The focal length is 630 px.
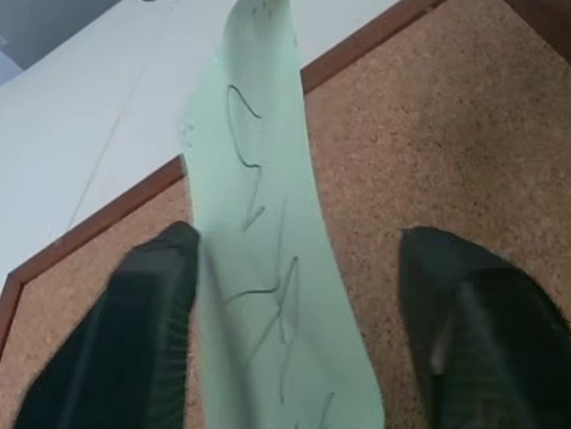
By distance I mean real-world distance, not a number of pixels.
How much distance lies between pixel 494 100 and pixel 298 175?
0.324 feet

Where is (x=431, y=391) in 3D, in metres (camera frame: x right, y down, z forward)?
(0.020, 0.024, 0.087)

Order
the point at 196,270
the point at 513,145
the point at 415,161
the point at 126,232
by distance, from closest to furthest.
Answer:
the point at 196,270 → the point at 513,145 → the point at 415,161 → the point at 126,232

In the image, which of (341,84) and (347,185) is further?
(341,84)

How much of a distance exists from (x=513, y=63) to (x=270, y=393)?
0.467ft

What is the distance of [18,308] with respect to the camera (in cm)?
31.7

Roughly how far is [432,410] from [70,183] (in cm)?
35.8

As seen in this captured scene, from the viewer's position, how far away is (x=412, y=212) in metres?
0.182

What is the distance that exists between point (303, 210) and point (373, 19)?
0.645ft

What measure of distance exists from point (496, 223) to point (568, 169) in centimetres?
2.2

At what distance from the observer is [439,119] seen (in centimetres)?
20.2

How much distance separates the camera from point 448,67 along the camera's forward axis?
21.6 cm

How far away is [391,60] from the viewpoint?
0.795ft

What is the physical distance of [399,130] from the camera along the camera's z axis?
0.691 feet

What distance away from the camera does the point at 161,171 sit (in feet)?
1.000

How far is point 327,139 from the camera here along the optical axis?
0.769ft

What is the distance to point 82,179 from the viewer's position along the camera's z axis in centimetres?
39.4

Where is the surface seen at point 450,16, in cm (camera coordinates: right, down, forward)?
(6.3, -7.6, 23.7)

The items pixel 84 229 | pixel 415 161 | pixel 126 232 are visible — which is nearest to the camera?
pixel 415 161

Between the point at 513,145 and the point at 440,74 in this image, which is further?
the point at 440,74

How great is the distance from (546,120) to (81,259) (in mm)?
224

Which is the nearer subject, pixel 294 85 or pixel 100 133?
pixel 294 85

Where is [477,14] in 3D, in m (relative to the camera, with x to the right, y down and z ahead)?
(0.070, -0.073, 0.226)
